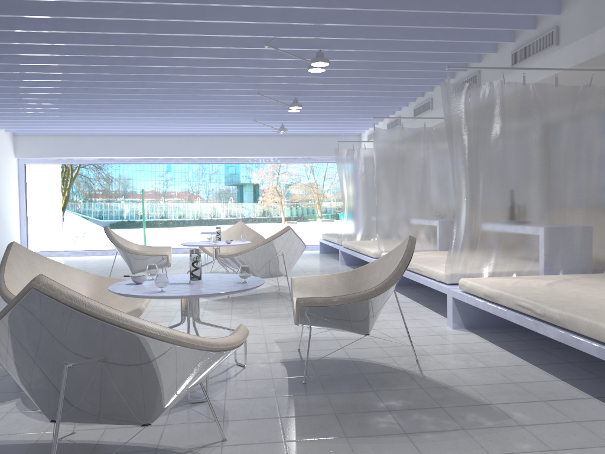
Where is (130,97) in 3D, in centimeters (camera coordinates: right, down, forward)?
(-237, -179, 721)

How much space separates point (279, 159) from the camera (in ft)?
36.6

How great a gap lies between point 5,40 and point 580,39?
15.9 feet

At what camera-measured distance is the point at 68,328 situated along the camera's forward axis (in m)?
1.51

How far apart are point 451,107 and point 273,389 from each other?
2.50 m

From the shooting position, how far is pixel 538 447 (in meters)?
2.01

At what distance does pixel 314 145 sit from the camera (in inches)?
437

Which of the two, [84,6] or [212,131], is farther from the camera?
[212,131]

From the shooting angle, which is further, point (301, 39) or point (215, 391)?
point (301, 39)

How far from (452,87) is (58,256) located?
9.25m

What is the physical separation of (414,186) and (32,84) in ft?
15.7

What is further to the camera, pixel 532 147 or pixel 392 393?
pixel 532 147

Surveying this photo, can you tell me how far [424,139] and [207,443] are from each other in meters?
4.88

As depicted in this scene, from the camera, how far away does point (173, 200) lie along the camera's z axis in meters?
12.5

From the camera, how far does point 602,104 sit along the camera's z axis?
4077mm

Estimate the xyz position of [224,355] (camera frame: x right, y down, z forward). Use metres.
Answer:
(-0.27, 0.44, 1.81)

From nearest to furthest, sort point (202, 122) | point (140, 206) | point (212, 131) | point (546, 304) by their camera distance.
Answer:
point (546, 304) → point (202, 122) → point (212, 131) → point (140, 206)

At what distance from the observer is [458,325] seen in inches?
156

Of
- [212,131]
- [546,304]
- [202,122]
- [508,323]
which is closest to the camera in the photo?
[546,304]

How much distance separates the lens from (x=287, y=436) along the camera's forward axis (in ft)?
7.04

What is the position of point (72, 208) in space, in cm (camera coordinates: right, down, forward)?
(-538, -44, 1225)

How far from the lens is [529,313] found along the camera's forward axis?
2913mm

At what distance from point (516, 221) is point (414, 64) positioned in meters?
2.59
